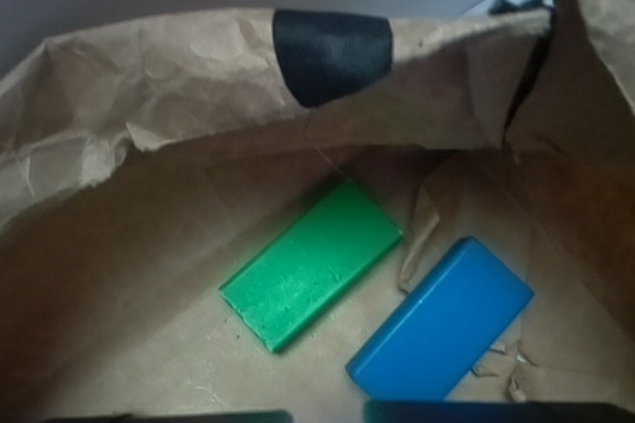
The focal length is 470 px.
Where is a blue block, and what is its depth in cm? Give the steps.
Position in the image: (427, 345)
Opposite edges: (405, 301), (474, 363)
Size in pixels = √((474 − 405)² + (363 − 301)²) = 93 px
True size ≈ 3.0 cm
Distance = focal length × true size ÷ size in pixels = 470 × 3.0 ÷ 93 = 15.2 cm
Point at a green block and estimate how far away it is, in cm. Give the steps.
Position in the image: (281, 291)
Opposite edges: (246, 322), (376, 206)
Size in pixels = √((376 − 246)² + (322 − 206)²) = 174 px
True size ≈ 6.0 cm
Distance = focal length × true size ÷ size in pixels = 470 × 6.0 ÷ 174 = 16.2 cm
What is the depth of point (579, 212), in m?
0.160
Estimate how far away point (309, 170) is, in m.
0.167
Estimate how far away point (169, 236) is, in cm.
16.1
